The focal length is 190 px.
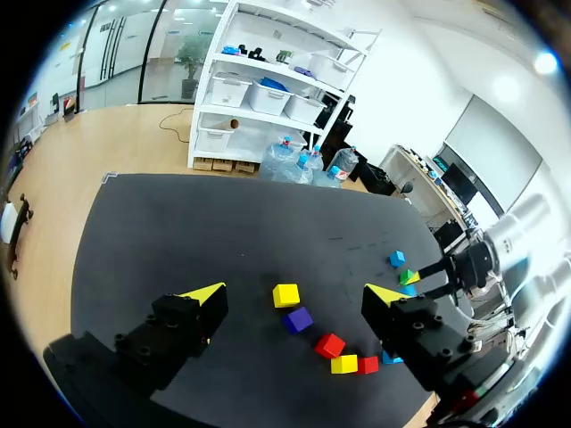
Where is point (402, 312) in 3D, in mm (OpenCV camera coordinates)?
(45, 39, 61)

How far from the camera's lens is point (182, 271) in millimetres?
240

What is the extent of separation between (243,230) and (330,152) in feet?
6.09

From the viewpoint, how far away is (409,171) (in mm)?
2930

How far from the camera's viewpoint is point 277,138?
1776 mm

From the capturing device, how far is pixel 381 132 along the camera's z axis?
7.743 feet

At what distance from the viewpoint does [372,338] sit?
0.929ft

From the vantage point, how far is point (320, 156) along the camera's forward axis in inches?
60.93

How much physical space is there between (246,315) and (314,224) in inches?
10.08

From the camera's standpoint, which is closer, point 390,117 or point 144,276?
point 144,276

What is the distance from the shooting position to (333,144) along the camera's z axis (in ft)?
6.20

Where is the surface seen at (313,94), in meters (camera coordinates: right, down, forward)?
(0.207, -1.322, 1.681)

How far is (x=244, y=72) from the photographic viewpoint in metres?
1.29

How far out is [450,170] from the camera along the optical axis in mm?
2118

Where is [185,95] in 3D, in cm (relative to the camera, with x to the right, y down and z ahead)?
(-182.7, -204.9, 225.5)

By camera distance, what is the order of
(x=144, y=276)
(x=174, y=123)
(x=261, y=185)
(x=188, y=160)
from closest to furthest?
1. (x=144, y=276)
2. (x=261, y=185)
3. (x=188, y=160)
4. (x=174, y=123)

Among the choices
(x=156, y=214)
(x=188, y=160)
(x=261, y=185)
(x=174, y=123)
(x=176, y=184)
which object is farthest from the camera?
(x=174, y=123)

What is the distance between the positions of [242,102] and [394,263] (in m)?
1.56

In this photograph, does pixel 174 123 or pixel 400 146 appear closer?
pixel 174 123

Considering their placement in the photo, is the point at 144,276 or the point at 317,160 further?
the point at 317,160

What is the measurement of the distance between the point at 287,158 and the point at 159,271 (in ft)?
4.13

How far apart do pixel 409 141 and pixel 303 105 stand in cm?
220.7

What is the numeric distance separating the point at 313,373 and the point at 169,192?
416mm
